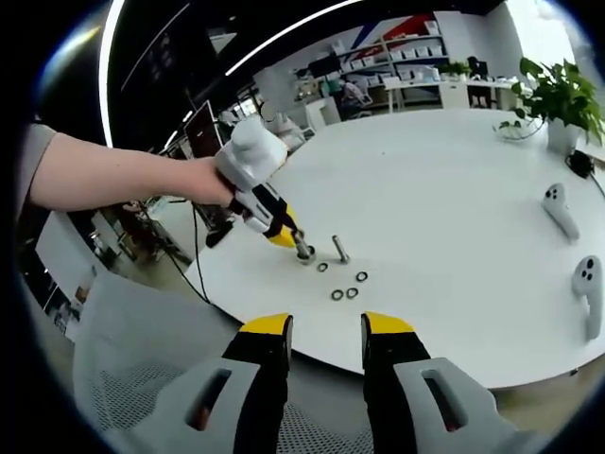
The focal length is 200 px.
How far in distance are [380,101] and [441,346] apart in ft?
15.902

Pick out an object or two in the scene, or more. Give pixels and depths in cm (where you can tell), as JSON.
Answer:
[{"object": "potted plant", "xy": [560, 102]}, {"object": "white table", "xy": [454, 170], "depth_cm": 40.1}]

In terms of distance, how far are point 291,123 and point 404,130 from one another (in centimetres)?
189.4

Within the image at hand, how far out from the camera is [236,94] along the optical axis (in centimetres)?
408.3

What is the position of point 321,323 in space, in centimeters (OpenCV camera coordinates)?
(0.5, 13.8, 26.6)

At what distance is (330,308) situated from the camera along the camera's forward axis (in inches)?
10.97

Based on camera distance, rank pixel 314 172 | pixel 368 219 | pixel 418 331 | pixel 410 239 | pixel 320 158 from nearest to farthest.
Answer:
pixel 418 331
pixel 410 239
pixel 368 219
pixel 314 172
pixel 320 158

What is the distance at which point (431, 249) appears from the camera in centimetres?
28.3

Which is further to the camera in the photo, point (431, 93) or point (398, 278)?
point (431, 93)

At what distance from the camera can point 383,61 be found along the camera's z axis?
328.3 cm

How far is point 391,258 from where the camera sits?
30.3cm

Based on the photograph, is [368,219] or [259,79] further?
[259,79]

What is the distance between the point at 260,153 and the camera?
208 millimetres

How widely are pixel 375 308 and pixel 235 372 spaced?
23.5cm

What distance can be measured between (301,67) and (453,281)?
5600 millimetres

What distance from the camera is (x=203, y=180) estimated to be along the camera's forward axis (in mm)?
224

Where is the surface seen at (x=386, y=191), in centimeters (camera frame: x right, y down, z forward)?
(15.8, -8.3, 44.2)

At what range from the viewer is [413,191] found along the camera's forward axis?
0.405 m
